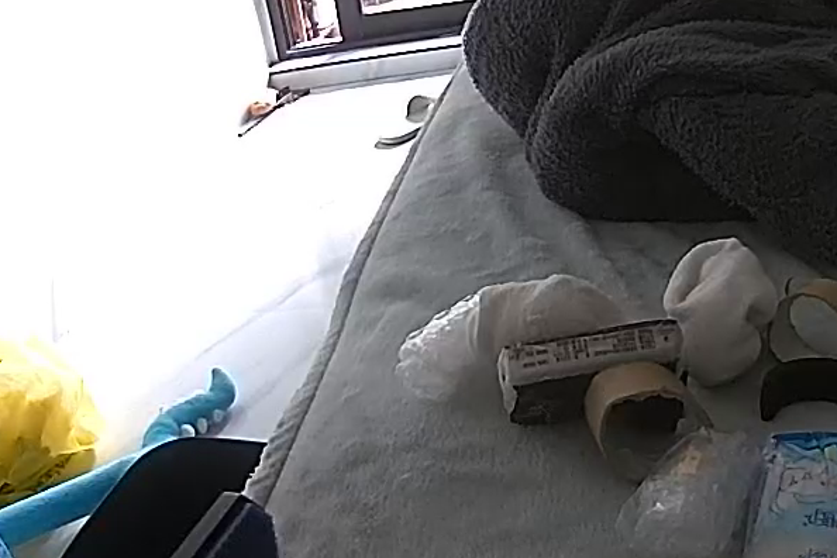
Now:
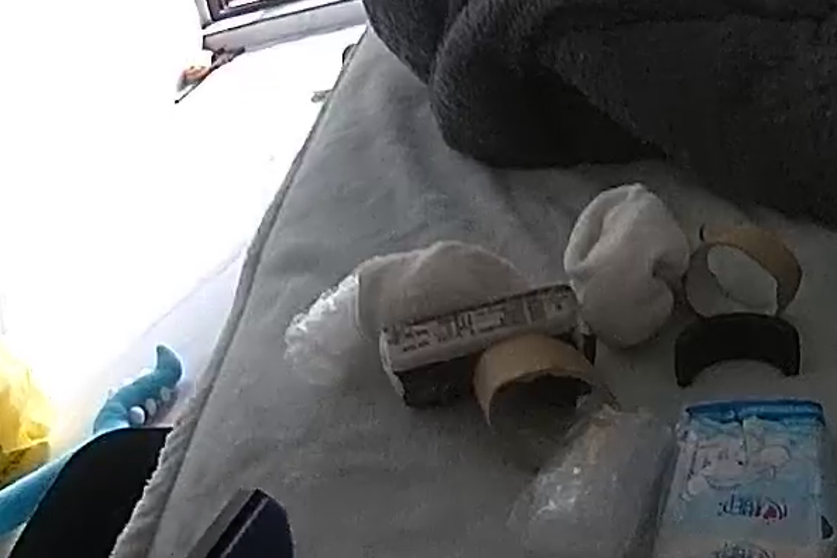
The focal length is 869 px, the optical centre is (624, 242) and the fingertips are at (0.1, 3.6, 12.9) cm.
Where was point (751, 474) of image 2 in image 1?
[832, 493]
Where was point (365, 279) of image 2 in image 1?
[485, 302]
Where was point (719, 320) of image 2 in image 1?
[800, 364]
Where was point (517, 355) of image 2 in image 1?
[629, 378]
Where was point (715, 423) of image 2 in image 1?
[799, 449]
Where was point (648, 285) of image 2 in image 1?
[741, 328]
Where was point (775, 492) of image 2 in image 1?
out of view
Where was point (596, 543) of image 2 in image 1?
[696, 544]
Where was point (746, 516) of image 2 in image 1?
[828, 527]
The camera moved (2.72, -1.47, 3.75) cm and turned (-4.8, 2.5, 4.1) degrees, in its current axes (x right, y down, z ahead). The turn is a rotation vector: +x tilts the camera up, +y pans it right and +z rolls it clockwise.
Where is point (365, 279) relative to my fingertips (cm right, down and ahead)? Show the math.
In image 1: (485, 302)
Lens distortion: too large to triangulate
Depth ≈ 33.2 cm
Right of the camera ≈ -10.2 cm
Down from the camera ≈ 1.5 cm
Offset = (right, down, depth) - fingertips = (-10.2, 1.5, 33.2) - (0.1, 3.6, 12.9) = (-10.3, -2.1, 20.3) cm
Would closing now pinch that exact spot? no
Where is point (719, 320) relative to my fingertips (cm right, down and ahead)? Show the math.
In image 1: (800, 364)
Lens distortion: too large to triangulate
Depth ≈ 34.9 cm
Right of the camera = (x - centre x) × depth / focal length = (719 - 624) × 34.9 / 869 = 3.8 cm
Down from the camera = (y - centre y) × depth / focal length = (320 - 242) × 34.9 / 869 = 3.1 cm
Offset = (right, down, depth) - fingertips = (3.8, 3.1, 34.9) - (0.1, 3.6, 12.9) = (3.7, -0.5, 22.0) cm
Would closing now pinch that exact spot? no
